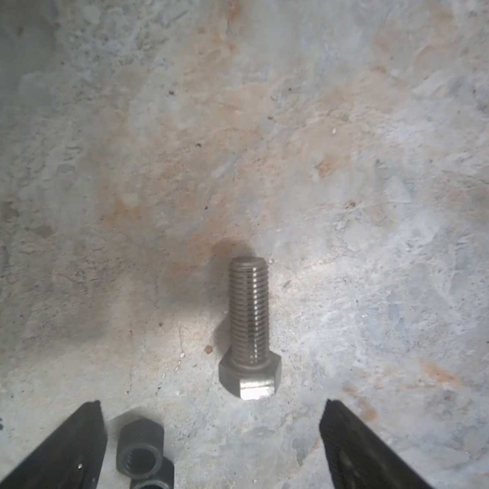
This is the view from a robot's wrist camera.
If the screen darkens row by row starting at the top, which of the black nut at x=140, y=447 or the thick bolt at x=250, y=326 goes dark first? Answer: the thick bolt
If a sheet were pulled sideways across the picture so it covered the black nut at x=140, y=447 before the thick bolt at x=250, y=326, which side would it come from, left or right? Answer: left
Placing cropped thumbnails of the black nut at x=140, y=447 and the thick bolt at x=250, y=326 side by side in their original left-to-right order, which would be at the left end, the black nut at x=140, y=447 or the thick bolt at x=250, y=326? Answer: the black nut
